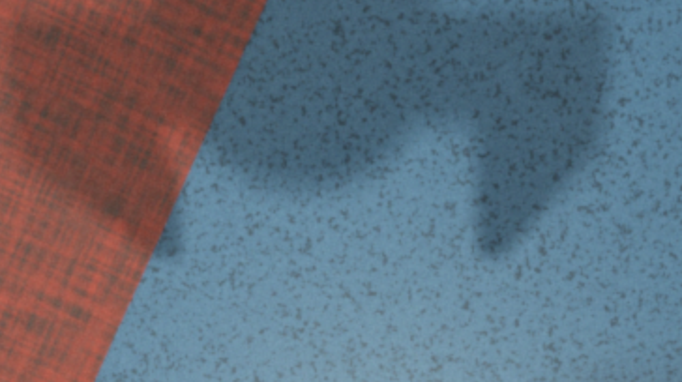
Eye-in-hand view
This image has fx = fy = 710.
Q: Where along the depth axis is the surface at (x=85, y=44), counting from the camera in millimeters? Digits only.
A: 159
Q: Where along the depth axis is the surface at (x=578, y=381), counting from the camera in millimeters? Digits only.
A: 171
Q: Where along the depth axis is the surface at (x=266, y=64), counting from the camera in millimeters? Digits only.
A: 161
